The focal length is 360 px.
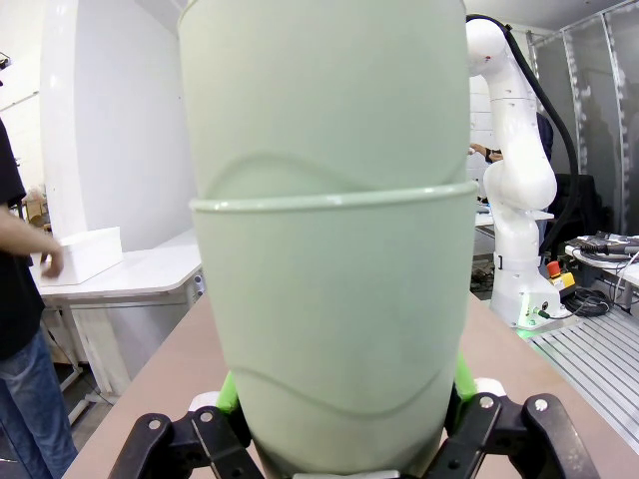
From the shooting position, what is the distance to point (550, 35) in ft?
10.073

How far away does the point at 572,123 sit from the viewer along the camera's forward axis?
3154mm

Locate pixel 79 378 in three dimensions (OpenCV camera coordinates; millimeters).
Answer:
(-1732, 939, 2052)

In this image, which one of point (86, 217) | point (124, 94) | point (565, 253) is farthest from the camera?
point (124, 94)

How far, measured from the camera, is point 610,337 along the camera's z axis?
65.0cm

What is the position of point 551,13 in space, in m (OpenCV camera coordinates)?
(2.436, -2.482, 2.693)

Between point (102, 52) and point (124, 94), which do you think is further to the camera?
point (124, 94)

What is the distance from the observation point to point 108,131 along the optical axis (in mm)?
1879

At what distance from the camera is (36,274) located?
3.463 ft

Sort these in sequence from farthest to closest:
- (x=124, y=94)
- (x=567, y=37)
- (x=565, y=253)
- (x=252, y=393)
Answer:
1. (x=567, y=37)
2. (x=124, y=94)
3. (x=565, y=253)
4. (x=252, y=393)

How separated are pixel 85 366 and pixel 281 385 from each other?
2.759 m

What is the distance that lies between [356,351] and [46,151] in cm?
214.5

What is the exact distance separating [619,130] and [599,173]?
557 mm

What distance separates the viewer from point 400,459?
0.089 metres

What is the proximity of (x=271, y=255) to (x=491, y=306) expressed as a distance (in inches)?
35.51

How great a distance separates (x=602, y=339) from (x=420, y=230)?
2.951ft

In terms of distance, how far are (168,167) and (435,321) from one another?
123.67 inches

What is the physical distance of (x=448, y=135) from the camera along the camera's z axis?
0.225ft

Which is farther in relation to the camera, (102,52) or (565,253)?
(102,52)

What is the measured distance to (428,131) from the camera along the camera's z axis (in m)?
0.066

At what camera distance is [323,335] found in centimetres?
7.3

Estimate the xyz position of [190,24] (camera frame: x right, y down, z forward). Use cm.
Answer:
(-2.8, -4.8, 6.4)

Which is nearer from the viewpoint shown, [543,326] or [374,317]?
[374,317]
